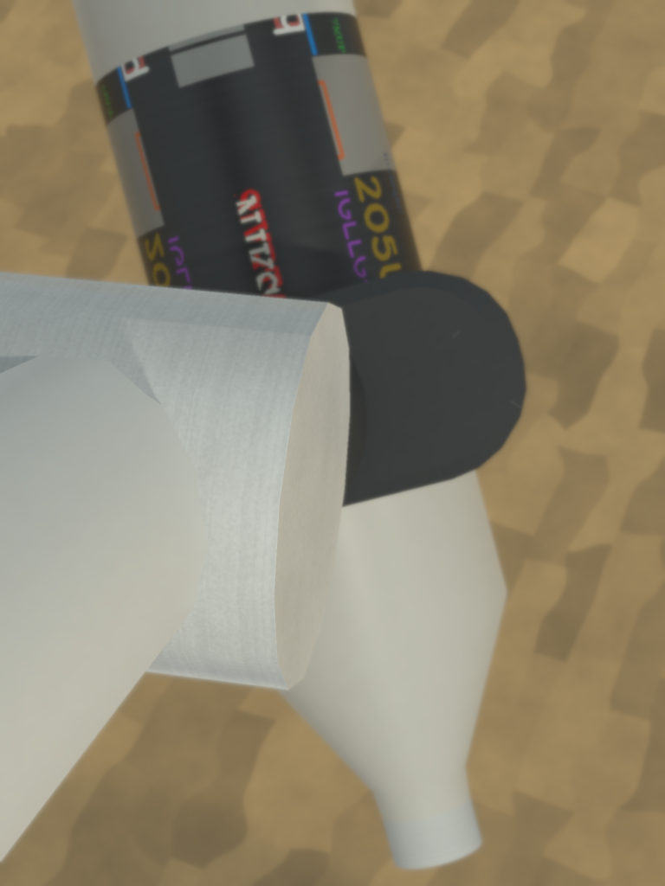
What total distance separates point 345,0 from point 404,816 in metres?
0.262

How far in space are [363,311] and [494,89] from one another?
157.3 cm

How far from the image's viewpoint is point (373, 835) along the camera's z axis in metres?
1.432

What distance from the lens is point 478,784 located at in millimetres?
1455

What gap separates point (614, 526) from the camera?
160.8 centimetres

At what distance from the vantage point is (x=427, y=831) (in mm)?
573

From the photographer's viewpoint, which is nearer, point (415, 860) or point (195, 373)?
point (195, 373)

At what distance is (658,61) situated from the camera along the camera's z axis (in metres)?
2.005

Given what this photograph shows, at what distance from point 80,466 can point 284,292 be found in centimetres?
28.1

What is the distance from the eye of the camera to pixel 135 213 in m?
0.563

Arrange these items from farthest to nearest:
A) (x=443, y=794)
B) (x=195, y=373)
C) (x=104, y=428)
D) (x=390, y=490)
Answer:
(x=443, y=794)
(x=390, y=490)
(x=195, y=373)
(x=104, y=428)

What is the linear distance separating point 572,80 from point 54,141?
23.02 inches

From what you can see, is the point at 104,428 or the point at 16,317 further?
the point at 16,317

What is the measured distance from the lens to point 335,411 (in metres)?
0.341

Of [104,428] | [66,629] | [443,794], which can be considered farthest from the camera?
[443,794]

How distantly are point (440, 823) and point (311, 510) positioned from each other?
27.4 centimetres

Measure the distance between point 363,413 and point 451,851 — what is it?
18.3 cm

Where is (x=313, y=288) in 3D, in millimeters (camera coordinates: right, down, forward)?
(-6, -47, 537)

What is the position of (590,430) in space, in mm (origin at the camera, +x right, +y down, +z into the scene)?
(244, -12, 1679)

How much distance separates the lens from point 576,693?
1503 millimetres

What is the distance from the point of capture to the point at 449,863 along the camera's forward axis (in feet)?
4.634

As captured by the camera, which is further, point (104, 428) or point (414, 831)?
point (414, 831)

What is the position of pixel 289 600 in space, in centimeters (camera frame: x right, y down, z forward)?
(-0.8, 2.8, 31.2)
